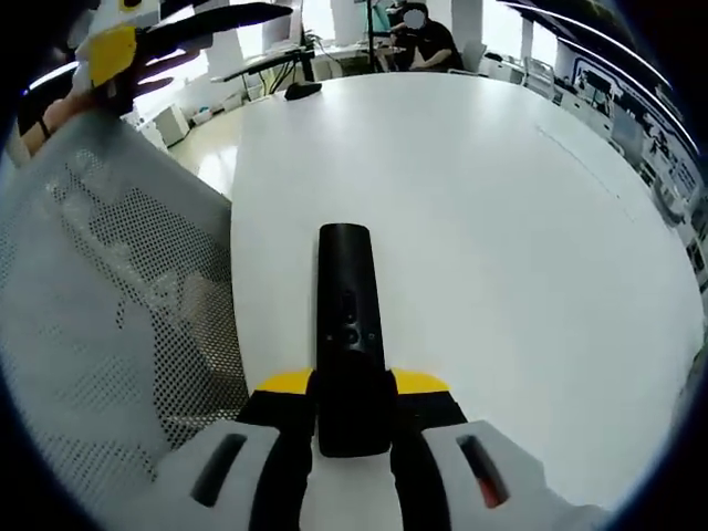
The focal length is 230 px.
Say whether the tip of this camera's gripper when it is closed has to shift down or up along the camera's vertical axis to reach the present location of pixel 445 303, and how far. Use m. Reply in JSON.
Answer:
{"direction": "up", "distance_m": 0.030}

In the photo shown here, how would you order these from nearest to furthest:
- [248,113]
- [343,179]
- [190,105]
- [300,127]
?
[343,179], [300,127], [248,113], [190,105]

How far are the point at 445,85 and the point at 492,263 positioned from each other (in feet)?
1.875

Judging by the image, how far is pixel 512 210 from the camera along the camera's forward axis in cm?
18.8

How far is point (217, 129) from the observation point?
2646 mm

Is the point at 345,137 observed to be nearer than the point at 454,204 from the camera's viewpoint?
No

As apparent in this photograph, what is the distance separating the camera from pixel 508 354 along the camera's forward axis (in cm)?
12.2

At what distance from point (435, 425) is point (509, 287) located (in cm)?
13.0

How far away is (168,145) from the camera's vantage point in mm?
2865

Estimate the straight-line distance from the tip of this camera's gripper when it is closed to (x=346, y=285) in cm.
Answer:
4.7

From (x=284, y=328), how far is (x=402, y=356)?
0.259 feet

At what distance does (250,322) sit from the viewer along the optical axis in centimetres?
15.2

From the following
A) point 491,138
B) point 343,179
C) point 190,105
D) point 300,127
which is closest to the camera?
point 343,179

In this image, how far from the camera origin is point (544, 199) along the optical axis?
194 mm

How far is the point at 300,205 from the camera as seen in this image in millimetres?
216

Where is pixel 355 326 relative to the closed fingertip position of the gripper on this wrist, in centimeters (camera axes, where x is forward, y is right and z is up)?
(0.0, -0.9, 2.2)

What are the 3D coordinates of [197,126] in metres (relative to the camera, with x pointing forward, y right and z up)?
(3.049, -2.881, 2.609)

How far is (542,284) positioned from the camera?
5.67 inches

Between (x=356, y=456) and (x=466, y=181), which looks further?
(x=466, y=181)

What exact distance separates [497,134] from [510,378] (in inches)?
13.98

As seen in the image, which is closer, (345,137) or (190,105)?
(345,137)

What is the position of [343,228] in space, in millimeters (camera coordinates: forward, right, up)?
(159, -6, 26)

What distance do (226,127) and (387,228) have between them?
3.628 m

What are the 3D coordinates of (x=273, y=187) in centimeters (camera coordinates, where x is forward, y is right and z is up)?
(23.8, -8.7, 8.8)

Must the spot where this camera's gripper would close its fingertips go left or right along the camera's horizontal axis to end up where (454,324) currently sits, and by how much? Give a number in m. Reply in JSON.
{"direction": "right", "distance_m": 0.056}

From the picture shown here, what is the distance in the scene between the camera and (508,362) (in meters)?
0.119

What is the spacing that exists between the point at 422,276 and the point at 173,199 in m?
0.232
